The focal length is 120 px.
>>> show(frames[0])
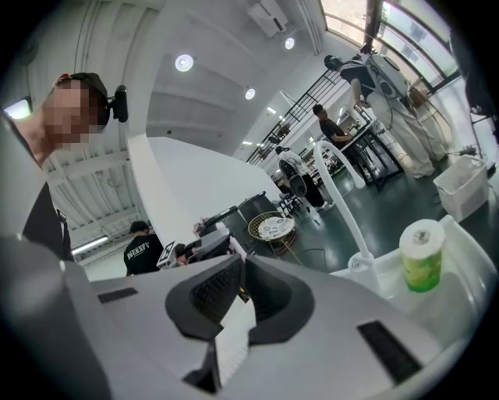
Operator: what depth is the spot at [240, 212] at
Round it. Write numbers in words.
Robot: two hundred one centimetres
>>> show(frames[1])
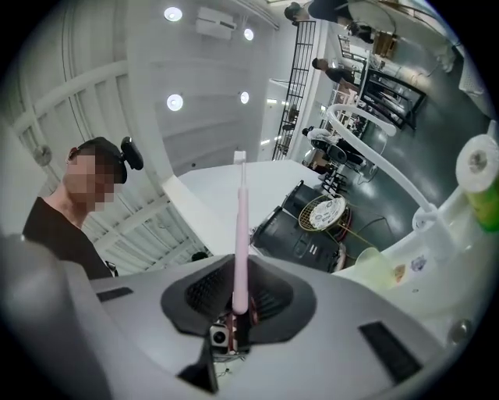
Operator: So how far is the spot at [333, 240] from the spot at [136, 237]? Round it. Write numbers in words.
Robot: three hundred twenty-six centimetres
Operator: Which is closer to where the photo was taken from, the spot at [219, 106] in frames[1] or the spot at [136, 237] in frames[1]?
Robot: the spot at [136, 237] in frames[1]
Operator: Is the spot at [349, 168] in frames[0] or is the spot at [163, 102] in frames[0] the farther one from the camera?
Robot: the spot at [163, 102] in frames[0]
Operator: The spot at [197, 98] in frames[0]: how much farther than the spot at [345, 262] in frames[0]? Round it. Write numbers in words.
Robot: three hundred twenty-three centimetres
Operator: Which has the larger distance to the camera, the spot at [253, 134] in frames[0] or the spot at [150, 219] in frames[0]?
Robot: the spot at [253, 134] in frames[0]
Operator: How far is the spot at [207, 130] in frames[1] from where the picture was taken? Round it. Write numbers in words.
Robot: five hundred twenty-three centimetres
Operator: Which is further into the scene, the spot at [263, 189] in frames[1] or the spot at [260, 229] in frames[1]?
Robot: the spot at [263, 189] in frames[1]
